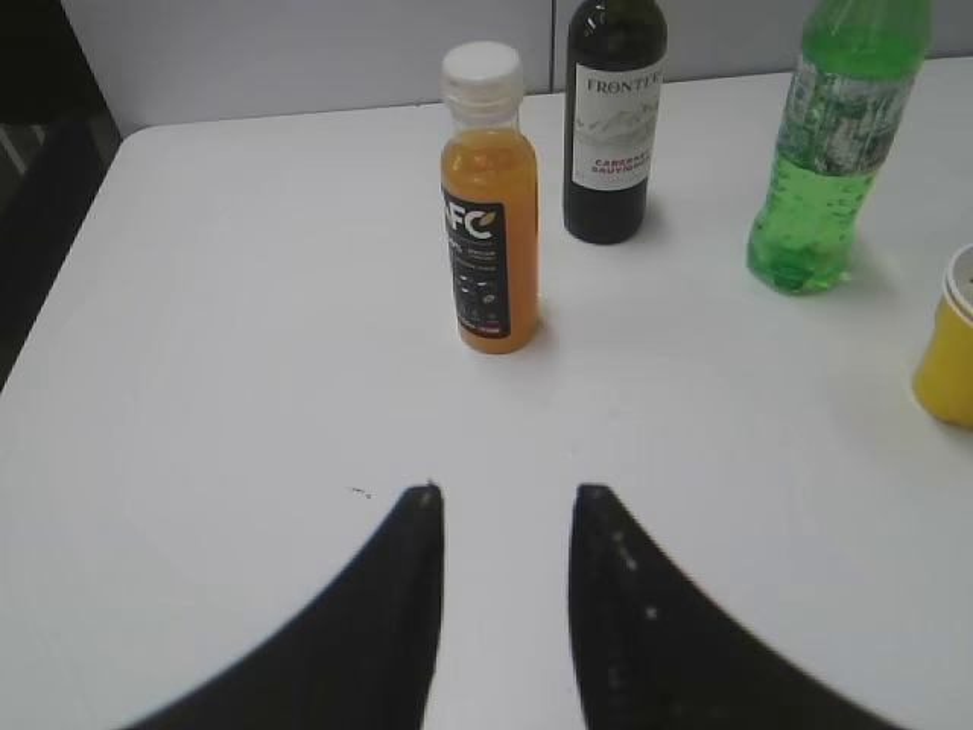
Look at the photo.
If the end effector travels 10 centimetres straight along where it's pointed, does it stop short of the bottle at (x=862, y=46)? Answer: Yes
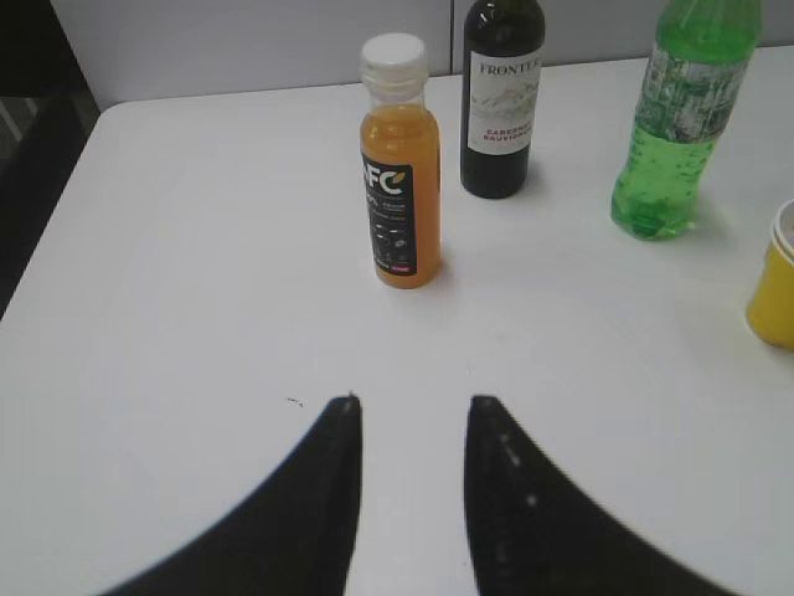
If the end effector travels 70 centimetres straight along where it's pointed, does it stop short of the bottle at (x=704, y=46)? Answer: No
